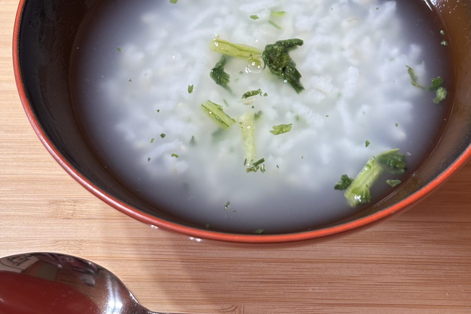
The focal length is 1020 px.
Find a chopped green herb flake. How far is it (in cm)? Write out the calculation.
Pixel: (373, 174)
Opposite edges: (347, 199), (398, 151)
Size in pixels = sqrt((398 - 347)^2 + (199 - 151)^2) = 70 px
True size: about 2.0 cm
Distance = focal length * true size / size in pixels = 1020 * 2.0 / 70 = 29.1 cm
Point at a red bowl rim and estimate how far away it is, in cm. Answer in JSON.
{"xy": [270, 236], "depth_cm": 25.6}
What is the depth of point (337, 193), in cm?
29.3
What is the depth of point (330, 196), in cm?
29.3
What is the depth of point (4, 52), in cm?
33.7
